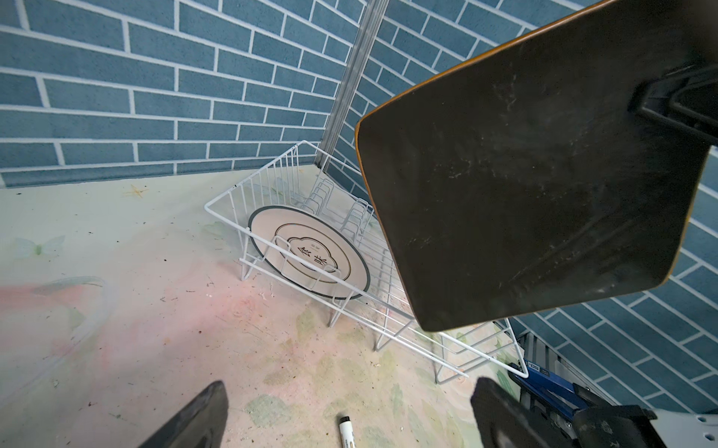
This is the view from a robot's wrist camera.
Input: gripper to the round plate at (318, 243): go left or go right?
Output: left
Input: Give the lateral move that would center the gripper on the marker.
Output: left by 2 mm
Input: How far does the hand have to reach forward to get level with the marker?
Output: approximately 113 mm
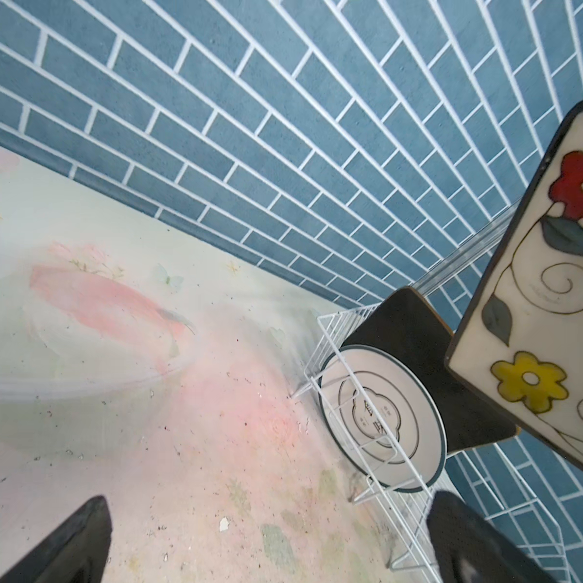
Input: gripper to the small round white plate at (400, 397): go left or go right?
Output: right
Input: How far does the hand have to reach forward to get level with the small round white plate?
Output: approximately 237 mm
